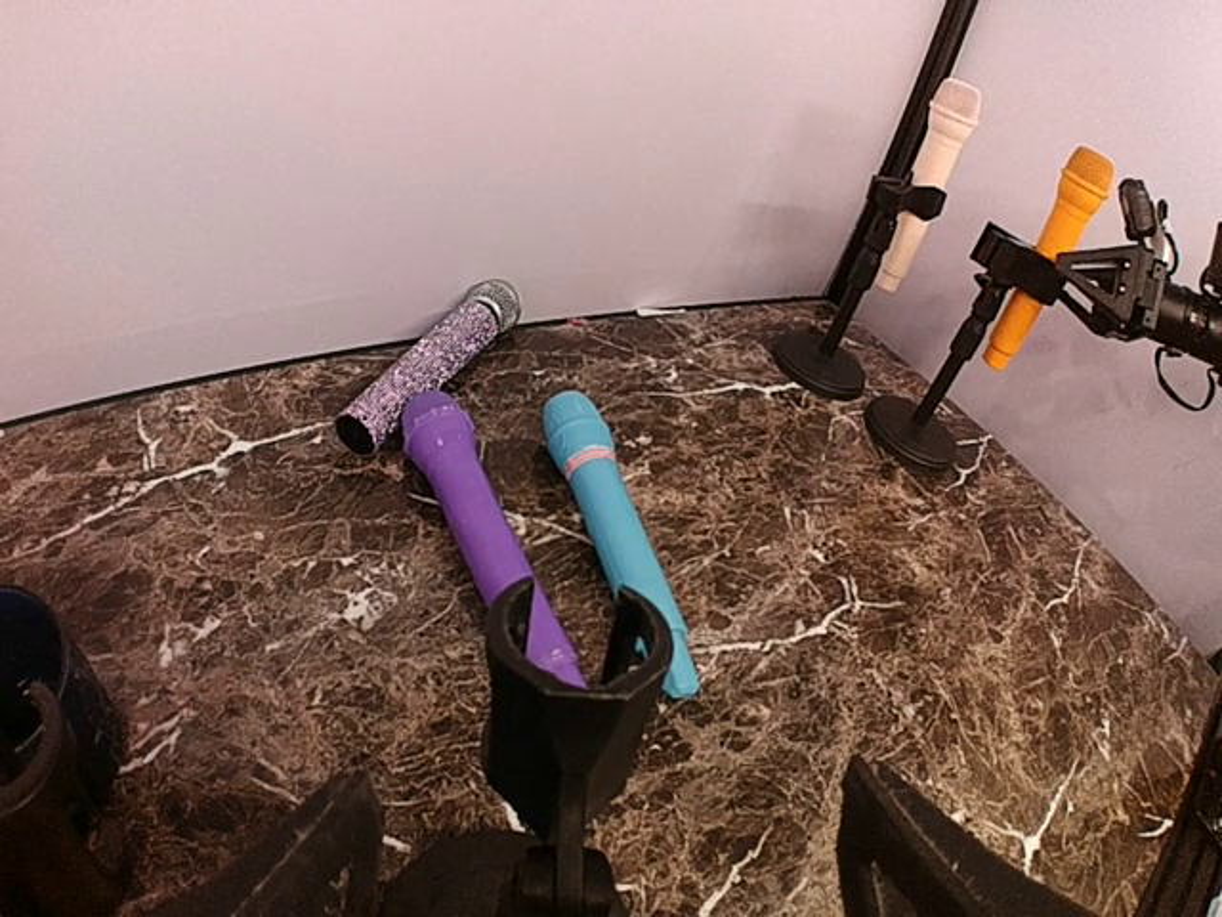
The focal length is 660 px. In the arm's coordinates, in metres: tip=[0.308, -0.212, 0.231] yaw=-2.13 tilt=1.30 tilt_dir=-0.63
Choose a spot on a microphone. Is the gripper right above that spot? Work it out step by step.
Microphone: at (579, 434)
Spot straight below the gripper: (576, 852)
Offset right in the image ≈ 0.025 m
Offset up in the image ≈ 0.318 m
Image right, in the arm's axes = (cos(yaw), sin(yaw)) = (cos(-2.13), sin(-2.13)) = (-0.531, -0.848)
Image up, in the arm's axes = (-sin(yaw), cos(yaw)) = (0.848, -0.531)
Move = offset right × image right + offset up × image up = 0.025 × (-0.531, -0.848) + 0.318 × (0.848, -0.531) = (0.256, -0.190) m
New position = tip + move = (0.308, -0.212) + (0.256, -0.190) = (0.564, -0.402) m
Distance to move = √(0.256² + (-0.190)²) = 0.319 m
Lined up (within 0.02 m)? 0.319 ≥ 0.02, so no
